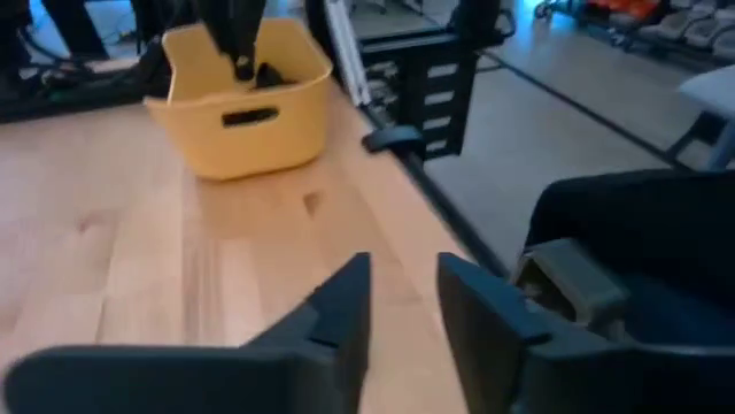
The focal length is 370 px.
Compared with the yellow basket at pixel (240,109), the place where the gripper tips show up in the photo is lower.
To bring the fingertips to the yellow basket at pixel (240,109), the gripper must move 10.7 centimetres left, 3.2 centimetres up and 18.7 centimetres forward.
